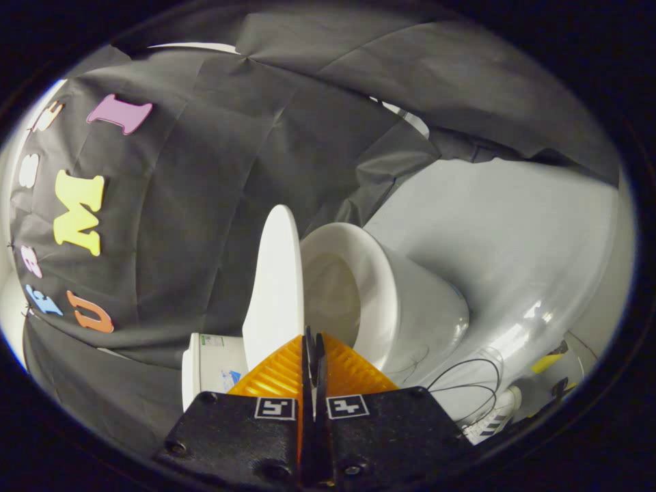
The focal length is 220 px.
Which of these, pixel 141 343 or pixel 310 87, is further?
pixel 141 343

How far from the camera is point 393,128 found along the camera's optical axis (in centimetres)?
73.0

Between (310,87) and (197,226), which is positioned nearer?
(310,87)

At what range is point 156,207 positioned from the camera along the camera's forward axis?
68.9cm

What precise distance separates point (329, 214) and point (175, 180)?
75.4 cm

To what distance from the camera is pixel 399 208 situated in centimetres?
90.6

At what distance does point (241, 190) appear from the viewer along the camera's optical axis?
0.86 meters

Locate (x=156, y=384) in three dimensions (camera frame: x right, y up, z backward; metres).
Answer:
(-1.208, -1.156, -0.869)

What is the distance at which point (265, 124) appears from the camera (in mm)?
731

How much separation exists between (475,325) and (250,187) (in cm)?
97.8

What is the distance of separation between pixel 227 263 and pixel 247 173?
0.50 meters

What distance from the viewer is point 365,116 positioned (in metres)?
0.69

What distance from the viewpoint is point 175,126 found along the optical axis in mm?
571

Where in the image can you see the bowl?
(387, 301)

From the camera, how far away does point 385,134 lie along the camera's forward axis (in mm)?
759

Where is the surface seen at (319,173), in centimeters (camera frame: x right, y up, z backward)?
(-3.4, 37.4, -95.0)

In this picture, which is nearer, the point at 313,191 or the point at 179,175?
the point at 179,175

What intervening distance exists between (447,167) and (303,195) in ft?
2.15
